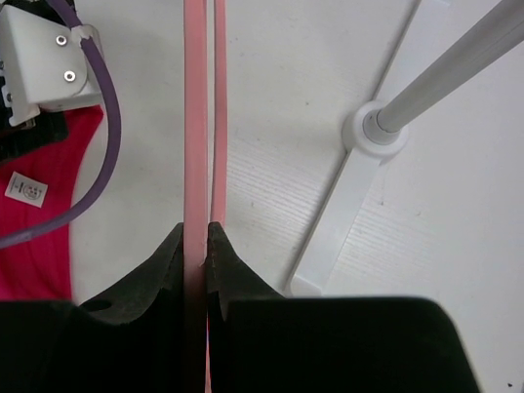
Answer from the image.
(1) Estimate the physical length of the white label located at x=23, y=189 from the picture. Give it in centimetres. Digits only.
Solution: 3.4
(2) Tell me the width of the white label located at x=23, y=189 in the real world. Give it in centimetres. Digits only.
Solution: 2.3
